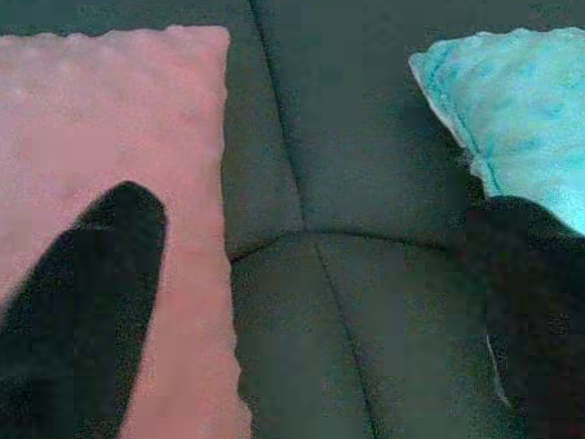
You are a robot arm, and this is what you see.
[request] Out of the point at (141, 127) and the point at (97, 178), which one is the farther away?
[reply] the point at (141, 127)
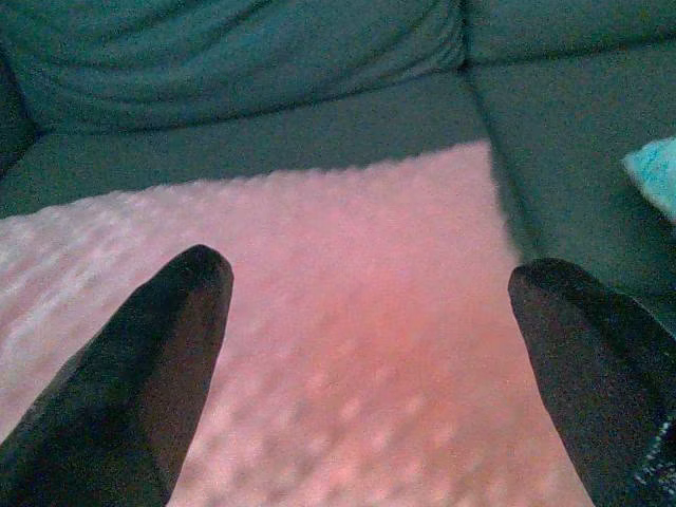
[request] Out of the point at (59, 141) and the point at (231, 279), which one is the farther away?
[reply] the point at (59, 141)
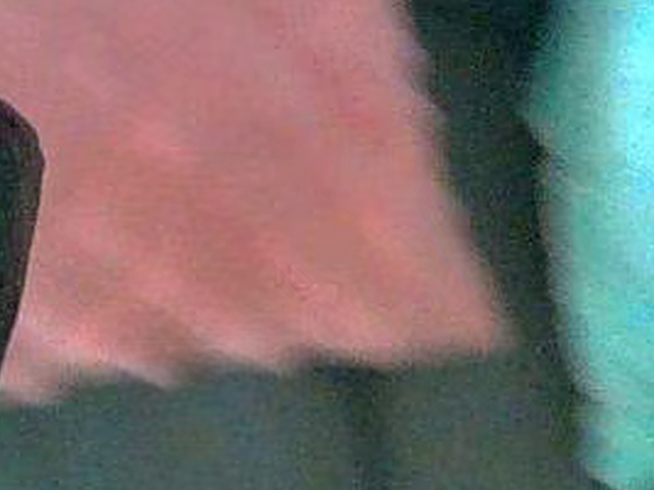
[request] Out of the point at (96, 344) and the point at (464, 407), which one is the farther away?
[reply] the point at (464, 407)
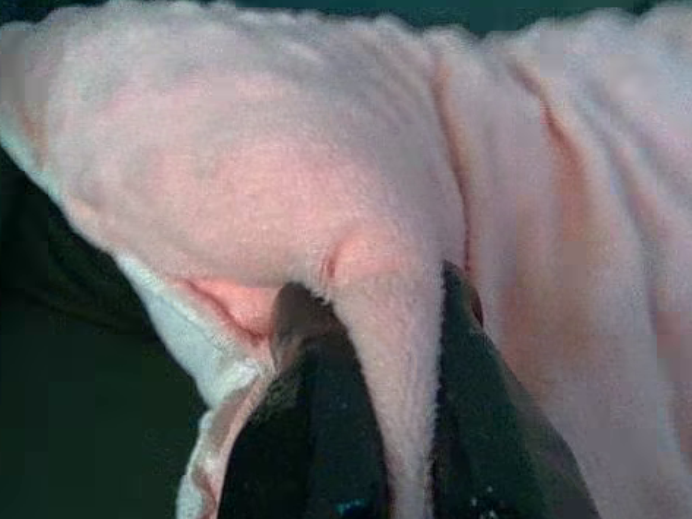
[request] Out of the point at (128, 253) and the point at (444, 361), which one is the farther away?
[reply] the point at (128, 253)
